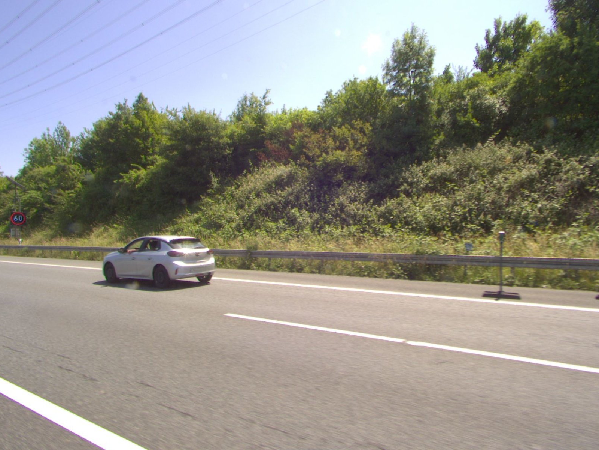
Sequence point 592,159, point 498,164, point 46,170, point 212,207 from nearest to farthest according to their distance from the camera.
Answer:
1. point 592,159
2. point 498,164
3. point 212,207
4. point 46,170

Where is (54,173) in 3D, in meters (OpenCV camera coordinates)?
(-28.19, -5.63, 43.81)

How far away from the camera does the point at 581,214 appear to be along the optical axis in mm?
13079

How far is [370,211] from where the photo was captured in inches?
757

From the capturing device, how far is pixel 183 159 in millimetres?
29113

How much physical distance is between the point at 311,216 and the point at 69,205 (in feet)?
86.0

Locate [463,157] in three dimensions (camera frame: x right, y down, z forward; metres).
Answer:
(8.35, -3.30, 18.40)

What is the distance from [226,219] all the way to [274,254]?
24.7ft

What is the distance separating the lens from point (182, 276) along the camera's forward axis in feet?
33.0

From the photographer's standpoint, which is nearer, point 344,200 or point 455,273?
point 455,273

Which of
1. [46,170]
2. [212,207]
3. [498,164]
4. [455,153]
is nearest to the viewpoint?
[498,164]

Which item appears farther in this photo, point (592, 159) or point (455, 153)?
point (455, 153)

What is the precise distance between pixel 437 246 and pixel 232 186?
58.6 ft

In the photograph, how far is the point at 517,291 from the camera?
9.30 m

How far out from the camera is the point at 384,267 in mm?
12842

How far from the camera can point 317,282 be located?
1139 centimetres

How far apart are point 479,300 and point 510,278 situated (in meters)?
3.47

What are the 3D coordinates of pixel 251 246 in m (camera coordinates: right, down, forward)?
(-2.13, 0.92, 16.47)

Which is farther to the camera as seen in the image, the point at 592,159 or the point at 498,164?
the point at 498,164

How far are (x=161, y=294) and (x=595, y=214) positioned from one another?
14763mm

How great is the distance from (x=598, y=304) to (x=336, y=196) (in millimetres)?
13402

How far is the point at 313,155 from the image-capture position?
22926mm

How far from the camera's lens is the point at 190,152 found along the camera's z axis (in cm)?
2909
